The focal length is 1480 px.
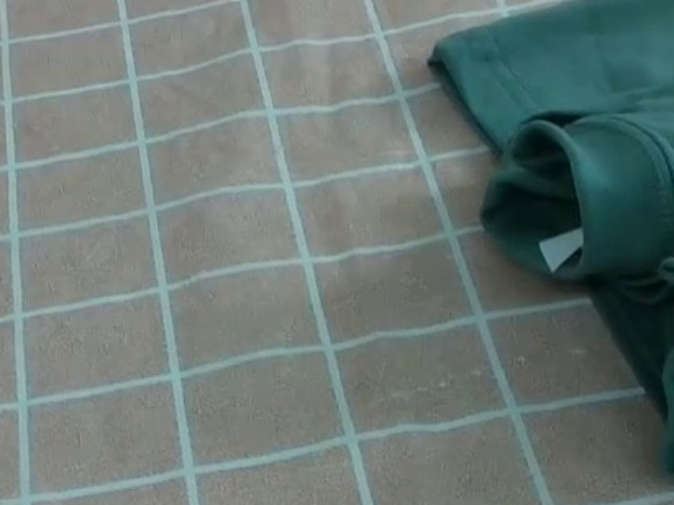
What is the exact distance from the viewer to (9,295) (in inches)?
18.93

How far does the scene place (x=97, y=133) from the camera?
0.540m

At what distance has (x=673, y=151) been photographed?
1.338 feet

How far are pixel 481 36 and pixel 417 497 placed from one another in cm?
19.5

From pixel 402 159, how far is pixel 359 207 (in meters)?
0.028

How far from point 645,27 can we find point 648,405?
0.547 feet

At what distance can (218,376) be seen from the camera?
1.471ft

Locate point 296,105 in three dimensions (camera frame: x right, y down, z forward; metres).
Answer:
(-0.015, -0.053, 0.542)

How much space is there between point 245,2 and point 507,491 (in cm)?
25.9

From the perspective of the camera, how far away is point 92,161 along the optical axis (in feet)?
1.733

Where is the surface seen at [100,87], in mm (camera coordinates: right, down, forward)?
(-89, -62, 560)

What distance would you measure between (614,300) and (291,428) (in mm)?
105

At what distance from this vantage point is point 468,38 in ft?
1.756

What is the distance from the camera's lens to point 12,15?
599 millimetres

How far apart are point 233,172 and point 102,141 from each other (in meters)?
0.054

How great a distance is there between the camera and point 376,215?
49.7cm

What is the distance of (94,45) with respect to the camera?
0.580m

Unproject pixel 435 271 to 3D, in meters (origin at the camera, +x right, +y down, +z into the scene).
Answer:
(0.031, 0.006, 0.475)
